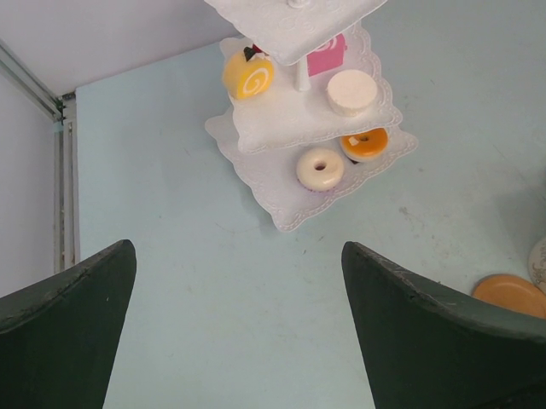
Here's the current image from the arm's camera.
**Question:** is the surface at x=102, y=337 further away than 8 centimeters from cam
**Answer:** yes

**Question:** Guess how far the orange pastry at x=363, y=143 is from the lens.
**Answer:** I'd say 54.4 centimeters.

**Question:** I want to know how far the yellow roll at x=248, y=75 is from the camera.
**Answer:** I'd say 43.5 centimeters.

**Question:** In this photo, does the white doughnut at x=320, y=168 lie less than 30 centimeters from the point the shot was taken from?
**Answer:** no

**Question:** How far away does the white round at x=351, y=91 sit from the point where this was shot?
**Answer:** Its depth is about 43.8 centimeters.

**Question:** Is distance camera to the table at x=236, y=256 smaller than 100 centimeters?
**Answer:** yes

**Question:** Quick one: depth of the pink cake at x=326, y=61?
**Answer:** The depth is 46.9 centimeters.

